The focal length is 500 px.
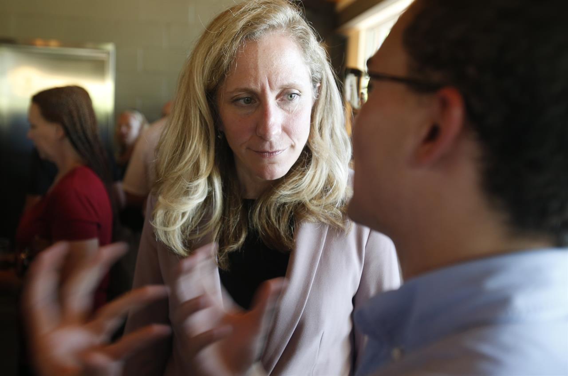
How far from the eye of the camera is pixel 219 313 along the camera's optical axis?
957 mm

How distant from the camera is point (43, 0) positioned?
5.18 meters

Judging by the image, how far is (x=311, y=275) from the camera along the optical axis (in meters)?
1.32

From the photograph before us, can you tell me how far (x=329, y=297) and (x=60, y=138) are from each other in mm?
1706

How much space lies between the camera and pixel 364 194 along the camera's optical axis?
0.80 m

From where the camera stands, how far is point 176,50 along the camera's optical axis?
215 inches

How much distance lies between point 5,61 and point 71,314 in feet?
16.7

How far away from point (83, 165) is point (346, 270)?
1.56 m

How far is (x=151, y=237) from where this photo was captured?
152 centimetres

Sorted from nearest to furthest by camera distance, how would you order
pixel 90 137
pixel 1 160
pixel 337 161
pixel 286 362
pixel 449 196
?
1. pixel 449 196
2. pixel 286 362
3. pixel 337 161
4. pixel 90 137
5. pixel 1 160

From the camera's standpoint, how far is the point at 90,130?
2.46 metres

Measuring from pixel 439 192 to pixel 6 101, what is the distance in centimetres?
540

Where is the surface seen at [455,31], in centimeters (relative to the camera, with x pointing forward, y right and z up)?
(64, 22, 20)

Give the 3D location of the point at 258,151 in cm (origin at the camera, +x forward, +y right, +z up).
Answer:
(143, -7, 10)

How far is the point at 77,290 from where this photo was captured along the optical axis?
0.88 metres

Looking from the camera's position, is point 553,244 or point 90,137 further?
point 90,137

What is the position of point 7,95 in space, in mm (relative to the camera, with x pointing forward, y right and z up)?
(5094, -2798, 937)

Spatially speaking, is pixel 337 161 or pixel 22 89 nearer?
pixel 337 161

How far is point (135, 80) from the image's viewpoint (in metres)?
5.39

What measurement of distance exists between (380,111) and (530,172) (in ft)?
0.74

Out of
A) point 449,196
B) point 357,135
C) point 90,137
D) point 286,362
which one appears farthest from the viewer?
point 90,137

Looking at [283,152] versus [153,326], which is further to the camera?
[283,152]

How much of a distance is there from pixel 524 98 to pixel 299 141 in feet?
2.95
